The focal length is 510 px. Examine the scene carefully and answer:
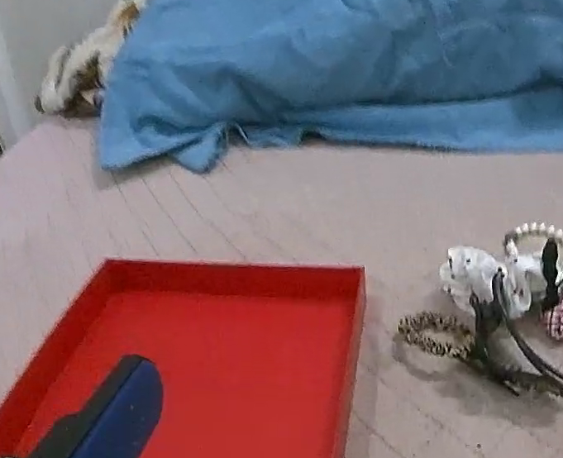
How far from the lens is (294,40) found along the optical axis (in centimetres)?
63.9

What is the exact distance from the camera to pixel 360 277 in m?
0.370

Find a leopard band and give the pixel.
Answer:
(432, 334)

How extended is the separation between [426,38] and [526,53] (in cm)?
13.0

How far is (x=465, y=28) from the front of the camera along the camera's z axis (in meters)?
0.569

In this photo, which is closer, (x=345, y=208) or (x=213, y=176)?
(x=345, y=208)

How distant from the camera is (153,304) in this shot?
43.0 cm

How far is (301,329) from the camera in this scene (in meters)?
0.380

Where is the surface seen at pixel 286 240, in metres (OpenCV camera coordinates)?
(0.005, 0.011, 0.488)

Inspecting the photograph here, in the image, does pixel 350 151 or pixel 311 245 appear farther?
pixel 350 151

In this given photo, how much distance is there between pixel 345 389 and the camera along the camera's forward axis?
29.1 centimetres

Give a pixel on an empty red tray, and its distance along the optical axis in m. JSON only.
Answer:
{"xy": [217, 318], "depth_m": 0.405}

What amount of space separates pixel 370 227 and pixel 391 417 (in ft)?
0.723

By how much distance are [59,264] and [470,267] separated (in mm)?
415

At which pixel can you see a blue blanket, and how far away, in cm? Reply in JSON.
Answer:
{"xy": [432, 21], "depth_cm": 57.9}

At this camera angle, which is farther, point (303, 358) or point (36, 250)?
point (36, 250)

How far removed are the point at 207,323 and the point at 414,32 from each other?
1.432 feet

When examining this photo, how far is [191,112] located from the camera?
27.28 inches

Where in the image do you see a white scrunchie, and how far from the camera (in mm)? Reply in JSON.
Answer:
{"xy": [479, 274], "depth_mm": 338}

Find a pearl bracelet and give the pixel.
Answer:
(542,230)

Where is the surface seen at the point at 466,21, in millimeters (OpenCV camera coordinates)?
(224, -262, 566)

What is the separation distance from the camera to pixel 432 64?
0.599m
